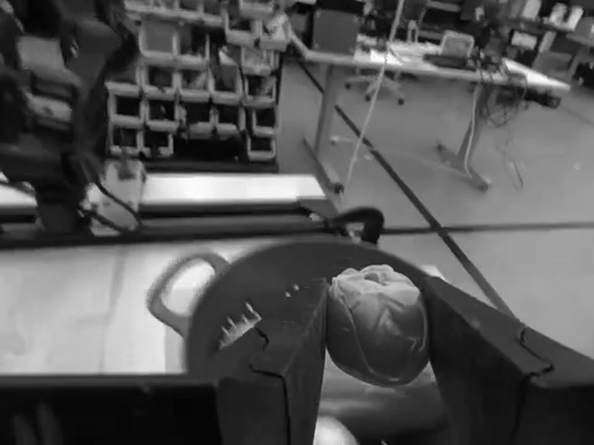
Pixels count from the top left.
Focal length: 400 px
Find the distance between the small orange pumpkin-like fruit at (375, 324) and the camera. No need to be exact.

0.1m.

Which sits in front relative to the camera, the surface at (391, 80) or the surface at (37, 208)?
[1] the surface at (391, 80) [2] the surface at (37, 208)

2

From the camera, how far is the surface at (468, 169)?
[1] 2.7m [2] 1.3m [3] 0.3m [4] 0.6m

1

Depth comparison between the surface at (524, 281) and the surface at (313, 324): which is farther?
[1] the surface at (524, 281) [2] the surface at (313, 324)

1

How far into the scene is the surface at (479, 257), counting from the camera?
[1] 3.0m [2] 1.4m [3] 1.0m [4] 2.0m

4

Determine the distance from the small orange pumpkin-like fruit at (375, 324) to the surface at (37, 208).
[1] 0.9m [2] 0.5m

2

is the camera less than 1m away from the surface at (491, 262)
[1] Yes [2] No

2

